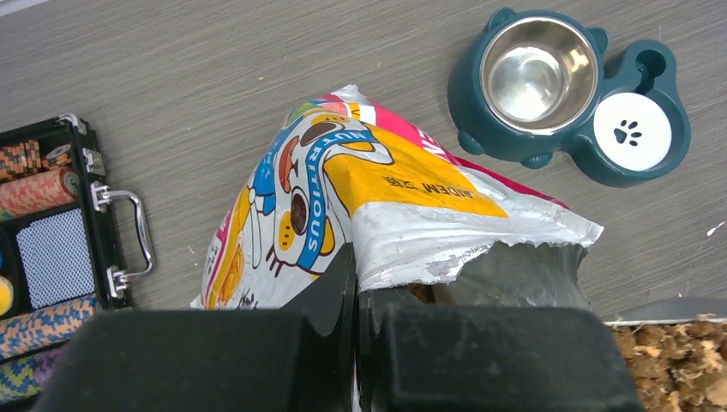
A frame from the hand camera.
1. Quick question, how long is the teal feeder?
about 10.3 inches
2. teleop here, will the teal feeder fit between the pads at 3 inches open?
no
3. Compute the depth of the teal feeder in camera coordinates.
about 16.0 inches
